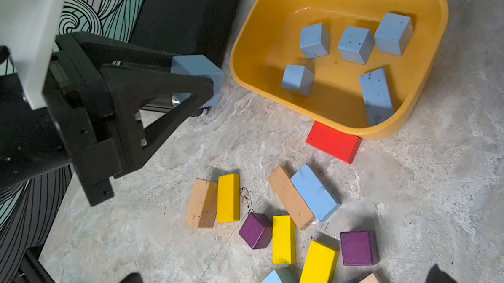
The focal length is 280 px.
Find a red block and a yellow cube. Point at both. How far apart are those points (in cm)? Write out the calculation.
Red block: pixel (340, 144), depth: about 33.1 cm
Yellow cube: pixel (320, 258), depth: about 30.6 cm
Gap across the image: about 11.6 cm
Depth gap = 33.1 - 30.6 = 2.5 cm
Distance = sqrt(gap across the image^2 + depth gap^2) = sqrt(11.6^2 + 2.5^2) = 11.9 cm
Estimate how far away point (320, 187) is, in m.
0.329
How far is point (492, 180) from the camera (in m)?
0.265
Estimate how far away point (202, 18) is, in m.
0.452
